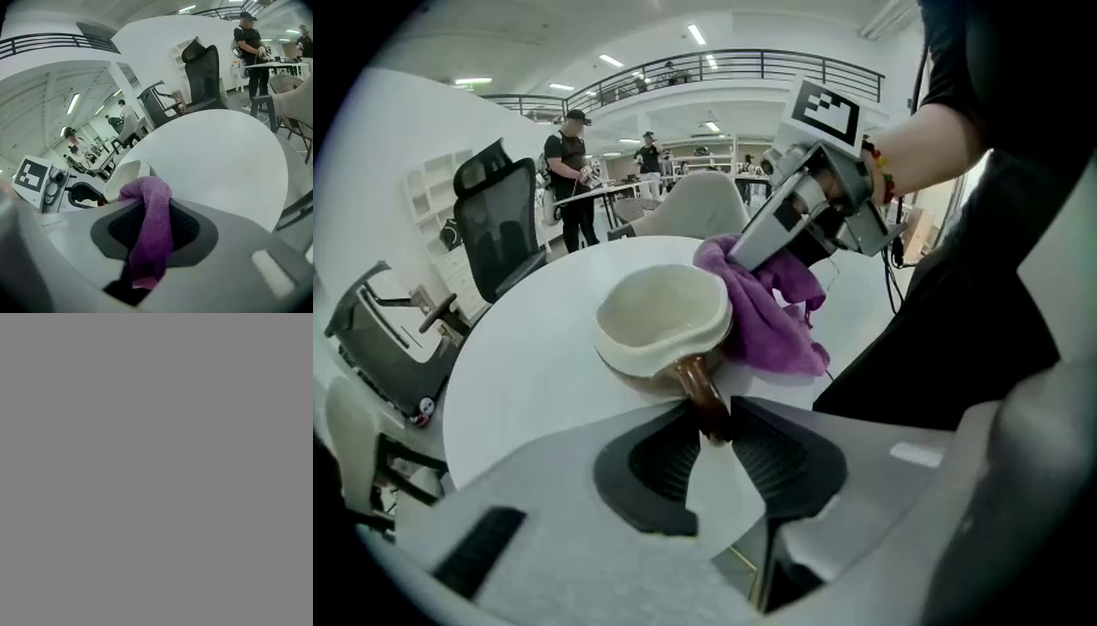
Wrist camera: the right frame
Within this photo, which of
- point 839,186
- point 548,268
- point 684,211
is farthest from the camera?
point 684,211

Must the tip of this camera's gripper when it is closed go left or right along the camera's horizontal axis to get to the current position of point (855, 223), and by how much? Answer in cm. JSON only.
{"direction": "right", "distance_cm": 12.7}

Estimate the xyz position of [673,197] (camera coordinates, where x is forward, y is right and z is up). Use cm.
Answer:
(64.2, -13.9, 43.9)

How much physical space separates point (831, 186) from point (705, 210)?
2.013 feet

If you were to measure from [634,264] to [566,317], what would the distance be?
142 millimetres

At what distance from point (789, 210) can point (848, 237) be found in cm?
6.5

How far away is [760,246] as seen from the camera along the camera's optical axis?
0.154 meters

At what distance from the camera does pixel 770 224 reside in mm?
144

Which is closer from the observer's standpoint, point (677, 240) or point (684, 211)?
point (677, 240)

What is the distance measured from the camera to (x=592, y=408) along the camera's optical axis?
0.436 feet

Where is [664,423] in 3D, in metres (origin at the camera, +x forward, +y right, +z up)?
(0.071, -0.020, -0.049)

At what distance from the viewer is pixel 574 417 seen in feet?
0.408

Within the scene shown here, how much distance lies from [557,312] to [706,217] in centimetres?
61.4

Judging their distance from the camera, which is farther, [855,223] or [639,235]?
[639,235]

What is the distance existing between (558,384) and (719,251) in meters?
0.201

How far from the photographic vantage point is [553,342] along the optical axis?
0.181m

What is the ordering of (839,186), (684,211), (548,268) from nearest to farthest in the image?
(839,186), (548,268), (684,211)

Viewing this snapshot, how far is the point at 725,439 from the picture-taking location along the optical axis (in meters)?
0.092

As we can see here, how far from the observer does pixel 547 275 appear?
0.939 ft

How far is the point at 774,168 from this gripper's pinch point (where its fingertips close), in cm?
20.6

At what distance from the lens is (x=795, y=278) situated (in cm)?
16.6

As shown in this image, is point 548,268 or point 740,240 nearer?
point 740,240

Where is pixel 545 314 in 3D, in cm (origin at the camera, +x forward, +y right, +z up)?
(21.2, -23.6, -0.7)

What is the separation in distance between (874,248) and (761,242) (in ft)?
0.393

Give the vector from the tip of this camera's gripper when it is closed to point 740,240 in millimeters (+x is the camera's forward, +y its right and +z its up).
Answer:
(50, 19, 117)

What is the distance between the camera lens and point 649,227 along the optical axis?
0.681 m
